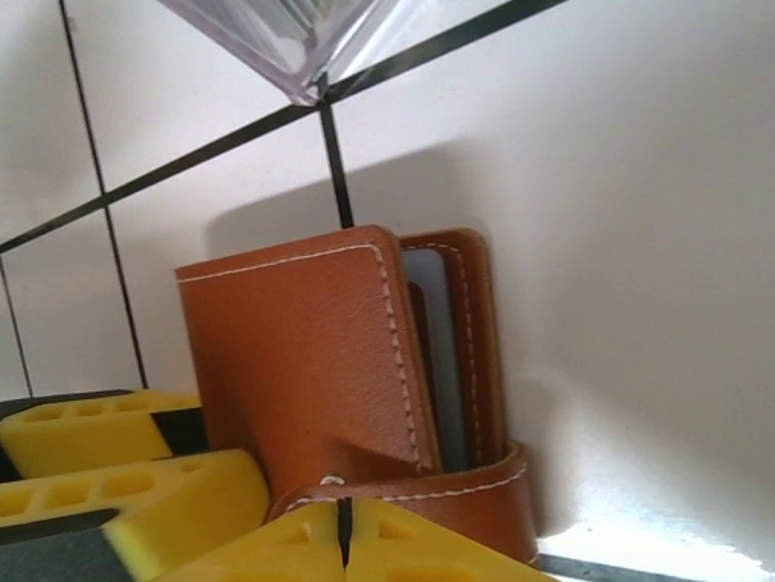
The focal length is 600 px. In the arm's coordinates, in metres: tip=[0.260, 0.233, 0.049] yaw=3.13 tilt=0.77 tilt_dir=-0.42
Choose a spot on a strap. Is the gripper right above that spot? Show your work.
Strap: pixel (456, 498)
Spot straight below the gripper: (414, 493)
Error right in the image ≈ 0.007 m
Error up in the image ≈ 0.000 m
Image right, in the arm's axes = (cos(yaw), sin(yaw)) = (cos(3.13), sin(3.13)) = (-1.000, 0.012)
Image up, in the arm's axes = (-sin(yaw), cos(yaw)) = (-0.012, -1.000)
Move = error right · image right + error up · image up = 0.007 · (-1.000, 0.012) + 0.000 · (-0.012, -1.000) = (-0.007, 0.000) m
New position = tip + move = (0.260, 0.233) + (-0.007, 0.000) = (0.253, 0.233) m
Distance to move = √((-0.007)² + 0.000²) = 0.007 m
Lined up (within 0.02 m)? 0.007 < 0.02, so yes
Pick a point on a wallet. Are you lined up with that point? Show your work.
Wallet: pixel (288, 354)
Spot straight below the gripper: (414, 493)
Error right in the image ≈ -0.033 m
Error up in the image ≈ 0.020 m
Image right, in the arm's axes = (cos(yaw), sin(yaw)) = (cos(3.13), sin(3.13)) = (-1.000, 0.012)
Image up, in the arm's axes = (-sin(yaw), cos(yaw)) = (-0.012, -1.000)
Move = error right · image right + error up · image up = -0.033 · (-1.000, 0.012) + 0.020 · (-0.012, -1.000) = (0.033, -0.020) m
New position = tip + move = (0.260, 0.233) + (0.033, -0.020) = (0.293, 0.213) m
Distance to move = √(0.033² + (-0.020)²) = 0.039 m
Lined up (within 0.02 m)? 0.039 ≥ 0.02, so no
